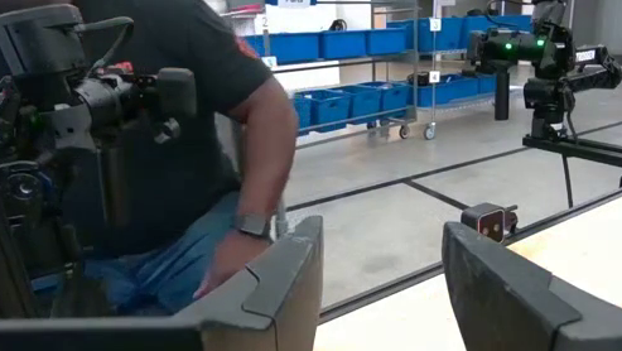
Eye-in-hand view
What's the depth of point (396, 166) in this frame?
=> Point (396, 166) sits about 2.95 metres away.
Distance of point (358, 58) from the lens?
=> The camera is 3.15 metres from point (358, 58).
From this vantage point, how far off is point (468, 94)?
=> Roughly 3.42 metres from the viewpoint.
Point (568, 78) or point (410, 184), which one's closer?
=> Should be point (568, 78).
Compute the depth of point (403, 94) in camera coordinates.
=> Depth: 3.28 metres.
How far into the scene is point (564, 138), counting from the camera?
=> That's 0.82 metres.
Can you estimate how far point (396, 166) is from point (358, 58)?
=> I'd say 0.90 metres.
